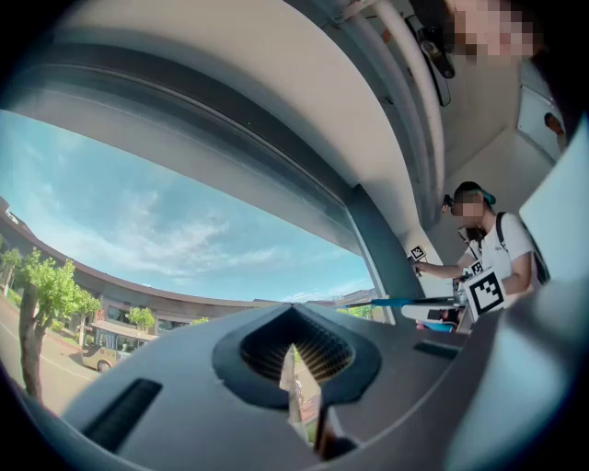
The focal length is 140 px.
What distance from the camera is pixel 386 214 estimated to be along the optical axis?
906mm

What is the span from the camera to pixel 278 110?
36.5cm

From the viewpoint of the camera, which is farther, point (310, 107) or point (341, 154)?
point (341, 154)

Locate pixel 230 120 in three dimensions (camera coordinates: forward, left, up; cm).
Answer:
(32.7, 16.8, 33.7)

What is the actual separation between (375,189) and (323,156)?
0.389 metres

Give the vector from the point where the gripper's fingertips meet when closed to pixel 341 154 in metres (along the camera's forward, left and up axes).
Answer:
(0.405, -0.221, 0.391)

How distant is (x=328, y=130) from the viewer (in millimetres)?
431

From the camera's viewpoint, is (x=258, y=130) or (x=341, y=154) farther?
(x=341, y=154)

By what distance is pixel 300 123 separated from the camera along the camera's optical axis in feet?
1.337

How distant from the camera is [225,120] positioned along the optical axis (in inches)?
12.65

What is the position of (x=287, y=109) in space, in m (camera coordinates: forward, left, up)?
(0.362, -0.001, 0.409)

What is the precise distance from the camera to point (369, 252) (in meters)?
0.531

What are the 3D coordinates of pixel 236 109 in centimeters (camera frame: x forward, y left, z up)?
(31.5, 14.9, 36.9)

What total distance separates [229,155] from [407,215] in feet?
4.310

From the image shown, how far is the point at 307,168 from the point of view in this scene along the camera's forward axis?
50.0 centimetres

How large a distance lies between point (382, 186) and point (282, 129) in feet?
2.048

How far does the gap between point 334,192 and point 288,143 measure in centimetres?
30.0

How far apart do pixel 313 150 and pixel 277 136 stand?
161 mm

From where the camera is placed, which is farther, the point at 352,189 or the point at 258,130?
the point at 352,189

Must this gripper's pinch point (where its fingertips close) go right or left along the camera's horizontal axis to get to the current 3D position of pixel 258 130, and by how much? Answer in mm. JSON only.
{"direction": "left", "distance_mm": 99}

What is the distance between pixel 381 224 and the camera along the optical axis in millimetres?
527

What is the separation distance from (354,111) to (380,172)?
0.349 m

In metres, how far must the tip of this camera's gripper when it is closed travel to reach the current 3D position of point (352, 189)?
0.691

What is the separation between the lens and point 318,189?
1.921 feet
